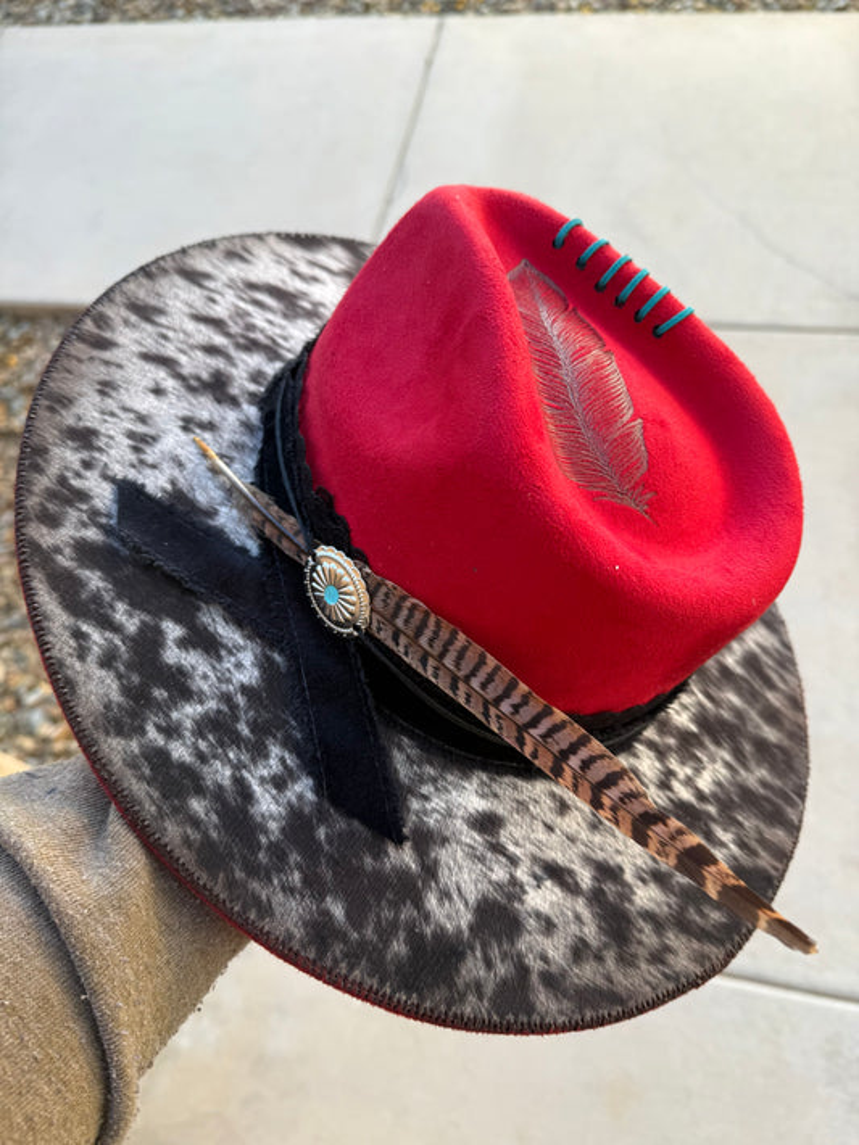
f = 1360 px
The distance from the camera to the red cowhide felt hat @ x=431, y=606 comes out to 0.53 m.
By my estimate, the spot at x=395, y=880 is 0.53 m from the camera.
The striped pheasant feather @ x=527, y=723 lies at roughly 0.53 m from the camera.
By my estimate, the spot at x=724, y=797 is 0.61 m from the camera.
The photo places the spot at x=593, y=607 at a depth of 0.51 m.
The range from the camera to the spot at x=252, y=603 is 0.56 m.
